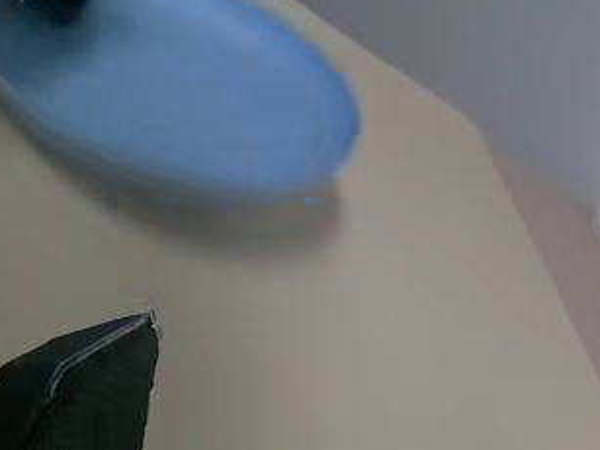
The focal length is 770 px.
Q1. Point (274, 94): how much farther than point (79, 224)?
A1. By about 14.7 cm.

